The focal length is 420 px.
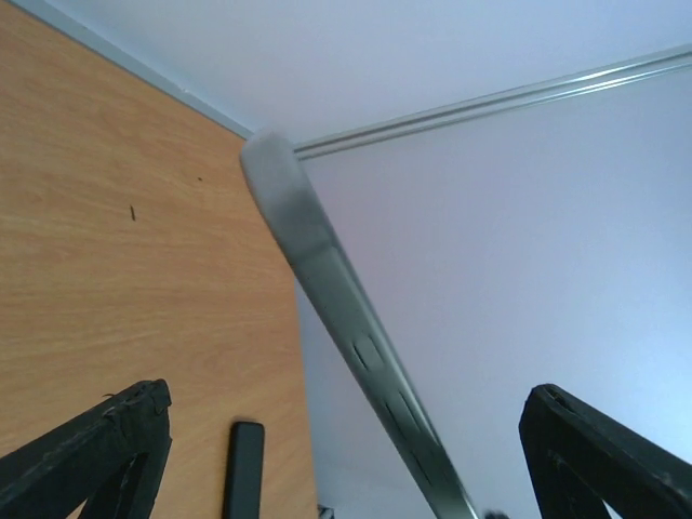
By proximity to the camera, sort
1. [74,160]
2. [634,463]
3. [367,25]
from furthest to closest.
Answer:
1. [367,25]
2. [74,160]
3. [634,463]

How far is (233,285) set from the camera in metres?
0.64

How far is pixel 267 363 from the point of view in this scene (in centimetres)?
69.6

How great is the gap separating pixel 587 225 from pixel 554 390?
0.73 m

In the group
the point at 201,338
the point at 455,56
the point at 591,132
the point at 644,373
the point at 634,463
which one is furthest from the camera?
the point at 591,132

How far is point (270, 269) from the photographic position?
75.3cm

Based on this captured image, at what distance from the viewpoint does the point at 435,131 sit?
802 mm

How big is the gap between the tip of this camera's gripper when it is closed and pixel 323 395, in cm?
77.9

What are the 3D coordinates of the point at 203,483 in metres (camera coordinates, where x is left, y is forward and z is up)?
(0.170, 0.516, -0.279)

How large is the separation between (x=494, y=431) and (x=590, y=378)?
184 millimetres

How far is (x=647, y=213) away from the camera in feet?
2.23

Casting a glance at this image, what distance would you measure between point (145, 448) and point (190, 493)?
1.614ft

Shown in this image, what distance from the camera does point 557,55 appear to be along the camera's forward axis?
633mm

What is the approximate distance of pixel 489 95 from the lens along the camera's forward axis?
2.452 ft

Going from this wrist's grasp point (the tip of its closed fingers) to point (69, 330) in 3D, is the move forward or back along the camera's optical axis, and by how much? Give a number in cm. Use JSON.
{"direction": "forward", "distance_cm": 29.0}

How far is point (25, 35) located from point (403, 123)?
1.925ft

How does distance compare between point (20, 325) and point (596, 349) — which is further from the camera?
point (596, 349)

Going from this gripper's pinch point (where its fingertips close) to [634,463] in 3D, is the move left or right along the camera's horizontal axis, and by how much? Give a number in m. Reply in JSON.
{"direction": "right", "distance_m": 0.042}

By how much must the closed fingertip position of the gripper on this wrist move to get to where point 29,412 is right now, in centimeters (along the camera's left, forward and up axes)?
(25.6, 24.7, -9.4)

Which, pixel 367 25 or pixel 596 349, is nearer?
pixel 367 25

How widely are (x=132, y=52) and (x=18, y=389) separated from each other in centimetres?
39.8

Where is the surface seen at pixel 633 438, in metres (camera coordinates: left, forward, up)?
(-0.046, 0.067, -0.029)

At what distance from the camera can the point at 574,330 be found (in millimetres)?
707

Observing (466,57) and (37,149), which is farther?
(466,57)

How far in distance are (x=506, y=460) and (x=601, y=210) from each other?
45.8 centimetres

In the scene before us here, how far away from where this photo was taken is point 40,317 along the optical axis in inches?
14.25

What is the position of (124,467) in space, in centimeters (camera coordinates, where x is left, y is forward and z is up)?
(4.3, 8.3, -4.2)
